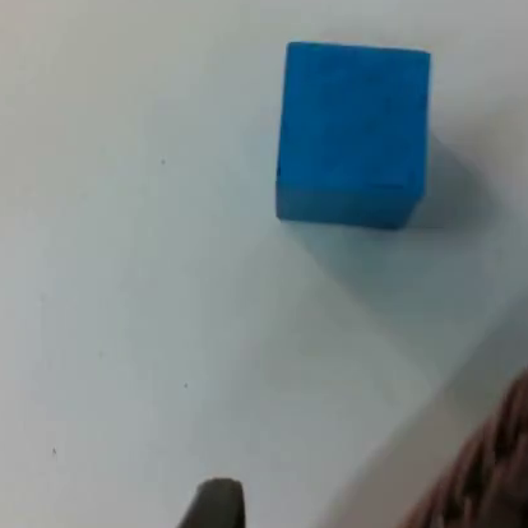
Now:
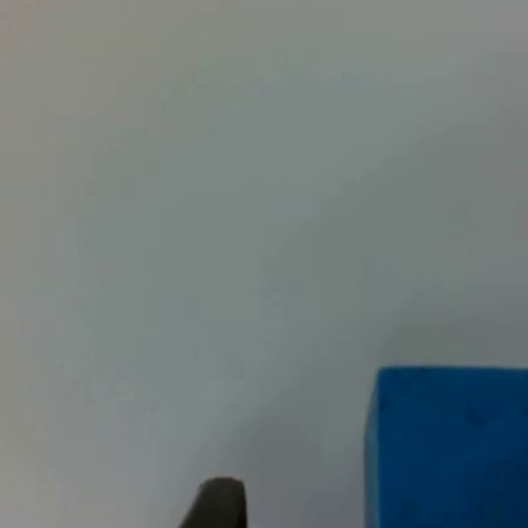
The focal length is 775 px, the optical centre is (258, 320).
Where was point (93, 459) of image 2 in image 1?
[148, 104]
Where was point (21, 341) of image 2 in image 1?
[106, 37]
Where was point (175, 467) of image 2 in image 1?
[191, 110]
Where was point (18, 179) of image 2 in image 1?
out of view
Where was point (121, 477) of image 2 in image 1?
[163, 114]
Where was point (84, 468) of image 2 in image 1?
[143, 108]
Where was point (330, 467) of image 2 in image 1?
[273, 115]
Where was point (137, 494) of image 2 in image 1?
[171, 122]
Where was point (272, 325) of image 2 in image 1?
[247, 38]
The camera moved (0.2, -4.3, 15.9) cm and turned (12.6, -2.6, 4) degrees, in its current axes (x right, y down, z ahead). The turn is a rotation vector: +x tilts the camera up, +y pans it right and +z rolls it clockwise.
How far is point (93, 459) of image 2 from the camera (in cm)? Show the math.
Same point in image 1: (148, 104)
Lens distortion: small
With the camera's turn undone = (148, 104) rotated by (-12.6, 2.6, -4) degrees = (179, 287)
Parallax in y = 287 - 459 = -172 px
Pixels from centre = 287 - 320 = -33 px
Depth = (focal length × move down - pixels from centre × move ahead) / parallax = (775 × (-4.3) - (-33) × 15.9) / (-172) = (-3332.5 - (-524.7)) / (-172) = -2807.8 / (-172) = 16.3 cm
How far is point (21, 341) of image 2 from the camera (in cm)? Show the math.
Same point in image 1: (106, 37)
Lens distortion: small
With the camera's turn undone = (106, 37) rotated by (-12.6, 2.6, -4) degrees = (137, 229)
Parallax in x = 137 - 21 = 116 px
Pixels from centre = 137 - 258 = -121 px
Depth = (focal length × move right - pixels from centre × move ahead) / parallax = (775 × 0.2 - (-121) × 15.9) / 116 = (155 - (-1923.9)) / 116 = 2078.9 / 116 = 17.9 cm
